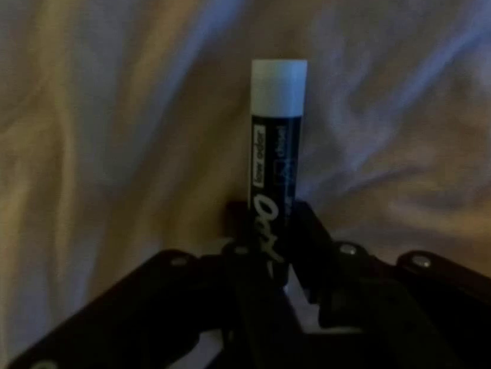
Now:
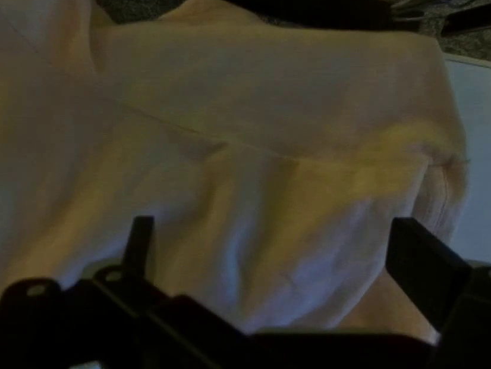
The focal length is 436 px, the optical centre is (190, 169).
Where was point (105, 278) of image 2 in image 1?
on the gripper
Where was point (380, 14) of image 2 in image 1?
out of view
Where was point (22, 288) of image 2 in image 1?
on the gripper
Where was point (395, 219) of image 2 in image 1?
on the gripper
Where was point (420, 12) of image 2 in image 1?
out of view
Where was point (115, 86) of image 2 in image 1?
out of view
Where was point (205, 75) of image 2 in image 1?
out of view
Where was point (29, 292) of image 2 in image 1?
on the gripper
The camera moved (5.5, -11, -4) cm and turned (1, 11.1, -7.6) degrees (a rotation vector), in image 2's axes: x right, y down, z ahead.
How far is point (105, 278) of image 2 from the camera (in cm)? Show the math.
Same point in image 1: it moves with the camera, so can't triangulate
Depth ≈ 11.3 cm
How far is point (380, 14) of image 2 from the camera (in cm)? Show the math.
Same point in image 1: out of view, so can't triangulate
Depth ≈ 79.5 cm
